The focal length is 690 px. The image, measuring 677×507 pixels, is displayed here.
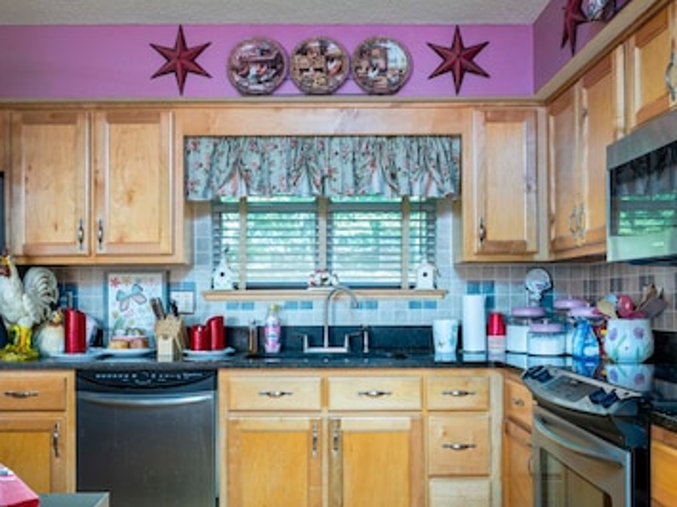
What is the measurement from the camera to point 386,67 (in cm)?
343

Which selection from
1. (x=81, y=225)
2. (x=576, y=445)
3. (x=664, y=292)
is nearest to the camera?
(x=576, y=445)

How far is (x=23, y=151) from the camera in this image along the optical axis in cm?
336

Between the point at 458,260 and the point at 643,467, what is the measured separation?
2.06 m

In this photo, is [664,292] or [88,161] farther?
[88,161]

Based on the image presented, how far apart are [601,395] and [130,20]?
9.04 ft

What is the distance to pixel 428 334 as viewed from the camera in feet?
12.1

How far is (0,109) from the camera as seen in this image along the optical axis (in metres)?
3.36

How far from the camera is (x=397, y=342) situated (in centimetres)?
367

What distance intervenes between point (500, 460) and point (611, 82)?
1.66 meters

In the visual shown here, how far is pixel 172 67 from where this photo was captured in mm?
3397

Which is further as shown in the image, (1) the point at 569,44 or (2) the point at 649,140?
(1) the point at 569,44

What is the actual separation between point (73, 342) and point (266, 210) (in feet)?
3.97

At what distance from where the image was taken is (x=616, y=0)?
247 cm

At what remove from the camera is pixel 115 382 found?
3.05 meters

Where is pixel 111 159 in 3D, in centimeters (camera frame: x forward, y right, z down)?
(337, -111, -46)

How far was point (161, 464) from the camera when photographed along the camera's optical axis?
303 cm

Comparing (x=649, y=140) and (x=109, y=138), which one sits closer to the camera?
(x=649, y=140)

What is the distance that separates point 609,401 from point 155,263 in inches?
90.7

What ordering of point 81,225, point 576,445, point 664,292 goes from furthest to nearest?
1. point 81,225
2. point 664,292
3. point 576,445

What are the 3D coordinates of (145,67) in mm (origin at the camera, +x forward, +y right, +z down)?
(3415, -946, -906)

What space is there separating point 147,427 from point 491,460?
61.3 inches

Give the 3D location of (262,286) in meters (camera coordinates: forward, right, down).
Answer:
(3.73, -0.42, 0.19)
